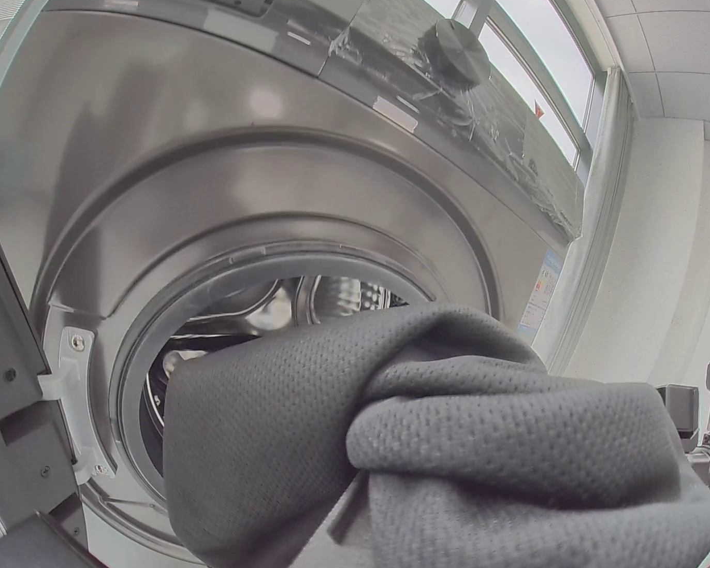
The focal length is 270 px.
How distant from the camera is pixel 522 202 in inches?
9.26

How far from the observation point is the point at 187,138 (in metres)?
0.130

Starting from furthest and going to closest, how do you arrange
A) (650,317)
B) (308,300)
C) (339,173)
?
(650,317) → (308,300) → (339,173)

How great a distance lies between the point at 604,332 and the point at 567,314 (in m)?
0.632

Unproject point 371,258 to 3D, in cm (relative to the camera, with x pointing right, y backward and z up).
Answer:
(1.1, -19.7, 1.9)

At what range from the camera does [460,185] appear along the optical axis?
203mm

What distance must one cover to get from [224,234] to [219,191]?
0.025m

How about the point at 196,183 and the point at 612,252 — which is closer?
the point at 196,183

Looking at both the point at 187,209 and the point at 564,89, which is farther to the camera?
the point at 564,89

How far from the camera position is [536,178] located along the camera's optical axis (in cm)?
22.6

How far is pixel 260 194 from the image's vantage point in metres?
0.161

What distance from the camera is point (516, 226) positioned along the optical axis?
243mm

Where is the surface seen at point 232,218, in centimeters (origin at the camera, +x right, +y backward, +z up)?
(-7.5, -15.9, 4.0)

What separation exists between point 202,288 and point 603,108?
2.662 metres

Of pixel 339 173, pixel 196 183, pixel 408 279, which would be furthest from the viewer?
pixel 408 279

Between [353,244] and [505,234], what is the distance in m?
0.159

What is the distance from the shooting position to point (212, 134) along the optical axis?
13.4cm

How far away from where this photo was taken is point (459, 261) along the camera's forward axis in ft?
0.768

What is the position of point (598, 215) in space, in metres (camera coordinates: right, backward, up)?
(1.654, -1.368, 0.518)

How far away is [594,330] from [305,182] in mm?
2526

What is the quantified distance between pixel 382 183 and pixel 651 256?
8.383 ft

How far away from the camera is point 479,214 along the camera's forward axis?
21.9 centimetres
